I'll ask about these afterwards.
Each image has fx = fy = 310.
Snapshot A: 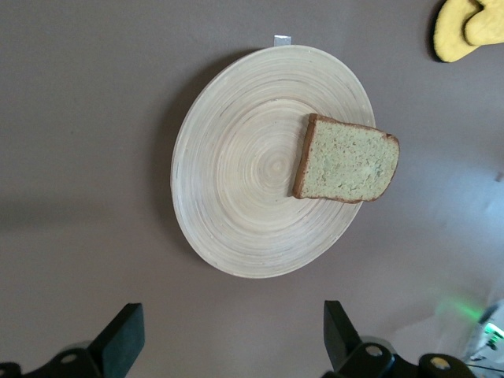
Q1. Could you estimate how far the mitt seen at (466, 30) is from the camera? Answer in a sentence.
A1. Relative to the camera, the mitt seen at (466, 30) sits at a depth of 47.5 cm.

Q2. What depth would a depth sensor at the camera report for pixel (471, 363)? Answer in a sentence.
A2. From the lens, pixel (471, 363) is about 106.1 cm away.

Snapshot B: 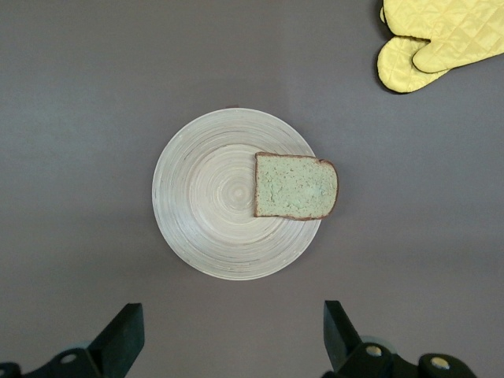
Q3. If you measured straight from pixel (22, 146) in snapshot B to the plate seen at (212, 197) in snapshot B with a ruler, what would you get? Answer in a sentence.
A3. The straight-line distance between pixel (22, 146) in snapshot B and the plate seen at (212, 197) in snapshot B is 35.7 cm.

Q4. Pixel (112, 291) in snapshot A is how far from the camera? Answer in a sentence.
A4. From the lens, pixel (112, 291) in snapshot A is about 37.5 cm away.

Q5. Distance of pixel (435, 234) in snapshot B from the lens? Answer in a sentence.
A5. The estimated depth of pixel (435, 234) in snapshot B from the camera is 57.7 cm.

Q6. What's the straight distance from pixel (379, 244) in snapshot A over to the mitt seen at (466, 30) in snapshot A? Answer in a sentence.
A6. The distance from pixel (379, 244) in snapshot A to the mitt seen at (466, 30) in snapshot A is 38.7 cm.

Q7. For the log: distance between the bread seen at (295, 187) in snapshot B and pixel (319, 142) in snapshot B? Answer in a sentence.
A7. Between the bread seen at (295, 187) in snapshot B and pixel (319, 142) in snapshot B, the distance is 10.5 cm.

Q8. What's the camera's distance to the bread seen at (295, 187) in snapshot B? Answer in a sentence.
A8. The estimated depth of the bread seen at (295, 187) in snapshot B from the camera is 52.1 cm.

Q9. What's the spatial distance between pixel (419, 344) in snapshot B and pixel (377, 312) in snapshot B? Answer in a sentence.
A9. A straight line from pixel (419, 344) in snapshot B to pixel (377, 312) in snapshot B would be 11.0 cm long.

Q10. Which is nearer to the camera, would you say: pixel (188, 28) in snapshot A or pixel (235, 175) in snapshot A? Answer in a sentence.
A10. Weighing pixel (188, 28) in snapshot A against pixel (235, 175) in snapshot A for camera distance, the nearer is pixel (188, 28) in snapshot A.

